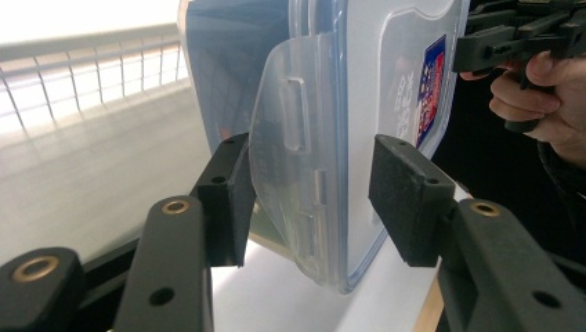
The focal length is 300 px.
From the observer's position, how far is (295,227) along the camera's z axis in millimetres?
132

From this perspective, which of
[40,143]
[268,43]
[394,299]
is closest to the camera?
[268,43]

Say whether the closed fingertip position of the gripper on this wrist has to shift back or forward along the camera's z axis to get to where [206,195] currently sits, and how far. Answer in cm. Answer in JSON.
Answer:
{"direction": "back", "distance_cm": 3.2}

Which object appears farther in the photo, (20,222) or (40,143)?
(40,143)

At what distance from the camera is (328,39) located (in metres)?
0.088

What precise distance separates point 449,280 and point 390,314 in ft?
0.961

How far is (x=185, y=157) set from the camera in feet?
1.099

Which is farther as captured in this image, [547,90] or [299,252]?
[547,90]

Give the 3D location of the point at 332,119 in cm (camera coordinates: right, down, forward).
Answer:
(1.3, -1.5, 9.7)

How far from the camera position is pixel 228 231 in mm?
82

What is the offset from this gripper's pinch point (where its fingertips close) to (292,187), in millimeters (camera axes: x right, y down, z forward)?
(-10, 6, 7)

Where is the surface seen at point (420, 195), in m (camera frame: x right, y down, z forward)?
(0.034, 0.008, 0.081)

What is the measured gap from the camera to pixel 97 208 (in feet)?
0.871

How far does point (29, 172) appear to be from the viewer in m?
0.264

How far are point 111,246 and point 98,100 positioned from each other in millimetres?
183

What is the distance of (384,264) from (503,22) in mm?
273

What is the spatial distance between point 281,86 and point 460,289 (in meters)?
0.076

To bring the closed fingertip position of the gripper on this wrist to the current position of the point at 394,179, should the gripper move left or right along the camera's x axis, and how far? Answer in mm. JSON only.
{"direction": "right", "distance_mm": 23}

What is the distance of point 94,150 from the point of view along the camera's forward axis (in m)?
0.300

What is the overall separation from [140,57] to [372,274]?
41.8 cm

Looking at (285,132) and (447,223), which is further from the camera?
(285,132)

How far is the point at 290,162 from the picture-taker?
0.112 m

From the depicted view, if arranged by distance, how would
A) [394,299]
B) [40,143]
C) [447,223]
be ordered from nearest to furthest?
1. [447,223]
2. [40,143]
3. [394,299]

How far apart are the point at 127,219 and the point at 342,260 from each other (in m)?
0.220

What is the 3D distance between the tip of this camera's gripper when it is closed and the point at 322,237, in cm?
3.0

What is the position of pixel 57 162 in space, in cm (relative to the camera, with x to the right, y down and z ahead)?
(-22.0, -0.3, 27.8)

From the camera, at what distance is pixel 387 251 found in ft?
1.248
